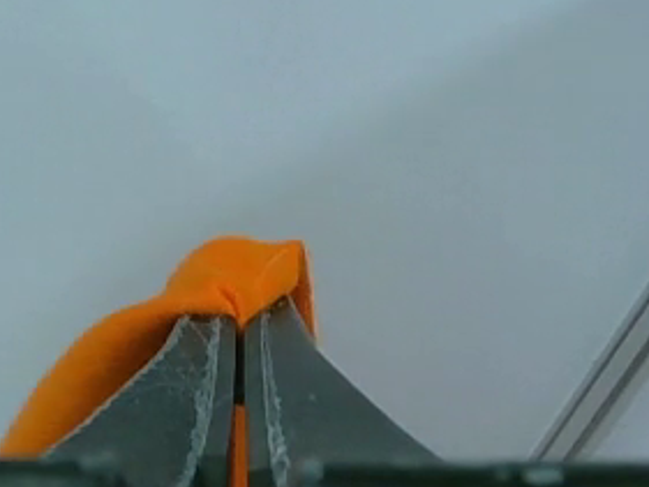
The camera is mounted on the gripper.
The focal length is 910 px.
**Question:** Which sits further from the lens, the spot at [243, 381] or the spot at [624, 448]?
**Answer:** spot at [624, 448]

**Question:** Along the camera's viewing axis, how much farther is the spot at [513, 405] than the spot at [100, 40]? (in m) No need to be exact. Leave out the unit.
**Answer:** 0.13

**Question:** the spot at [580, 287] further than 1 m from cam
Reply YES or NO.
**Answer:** NO

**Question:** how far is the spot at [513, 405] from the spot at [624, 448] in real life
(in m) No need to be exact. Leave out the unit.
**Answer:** 0.11

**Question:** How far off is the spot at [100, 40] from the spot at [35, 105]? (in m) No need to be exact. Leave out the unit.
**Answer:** 0.08

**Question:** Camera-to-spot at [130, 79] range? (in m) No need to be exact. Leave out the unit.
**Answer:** 0.70

